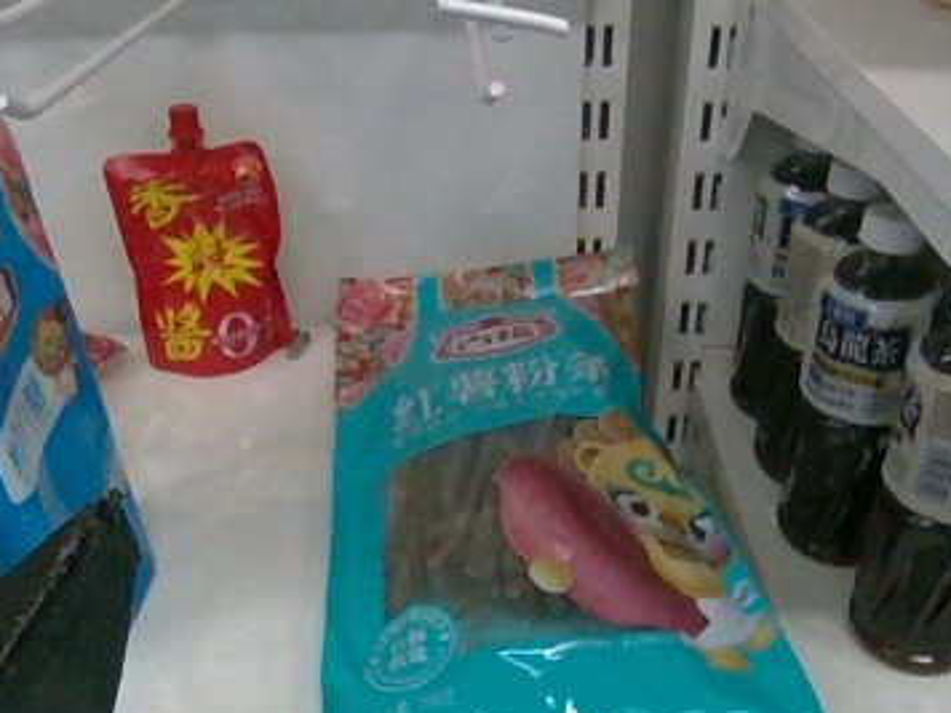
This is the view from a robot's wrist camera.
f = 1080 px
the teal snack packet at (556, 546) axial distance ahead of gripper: 0.286 m.
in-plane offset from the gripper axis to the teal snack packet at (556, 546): 0.031 m right and 0.269 m down.
